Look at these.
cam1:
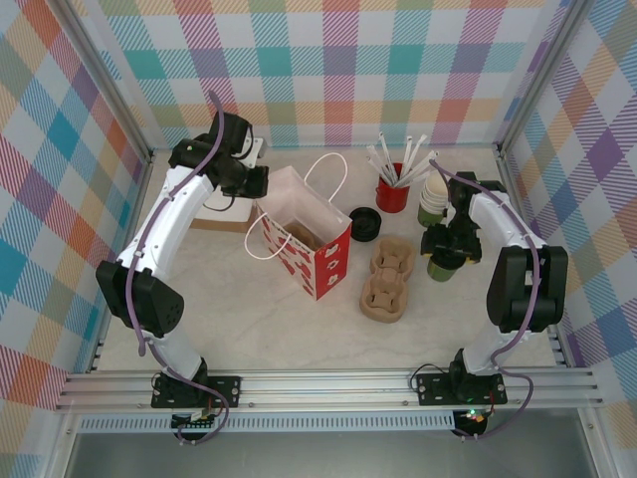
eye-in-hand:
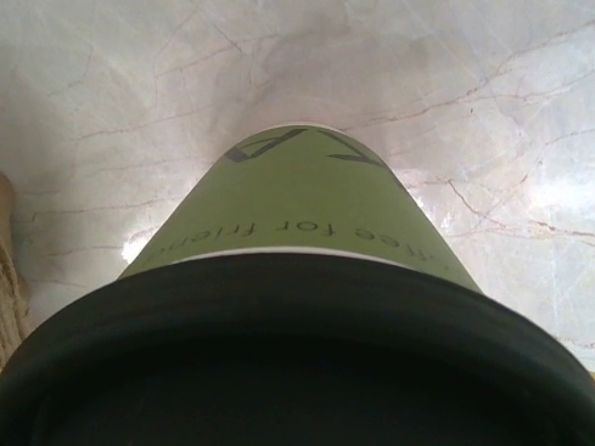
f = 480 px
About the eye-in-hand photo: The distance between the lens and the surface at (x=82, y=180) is 16 centimetres.
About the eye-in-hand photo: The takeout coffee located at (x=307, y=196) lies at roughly 8 centimetres from the camera.
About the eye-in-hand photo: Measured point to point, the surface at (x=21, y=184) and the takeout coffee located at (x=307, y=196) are 12 centimetres apart.
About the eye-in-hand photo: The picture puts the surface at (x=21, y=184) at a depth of 16 centimetres.
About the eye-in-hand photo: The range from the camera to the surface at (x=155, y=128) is 15 centimetres.
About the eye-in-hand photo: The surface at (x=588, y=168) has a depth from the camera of 16 centimetres.
